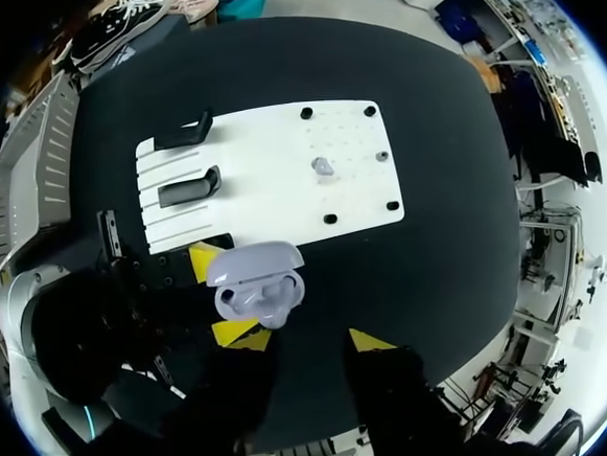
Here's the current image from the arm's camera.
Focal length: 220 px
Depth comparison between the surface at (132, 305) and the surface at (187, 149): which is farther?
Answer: surface at (187, 149)
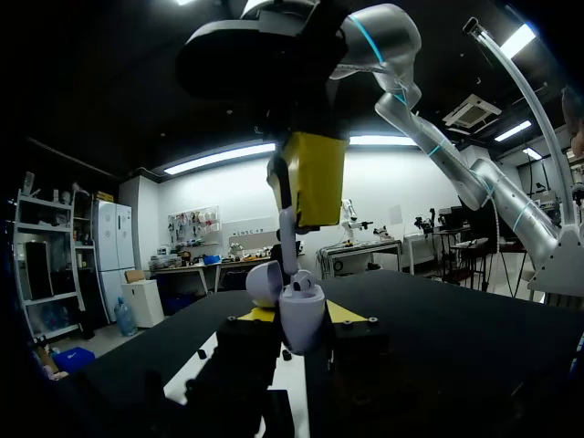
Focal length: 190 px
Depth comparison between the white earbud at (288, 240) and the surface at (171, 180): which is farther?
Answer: surface at (171, 180)
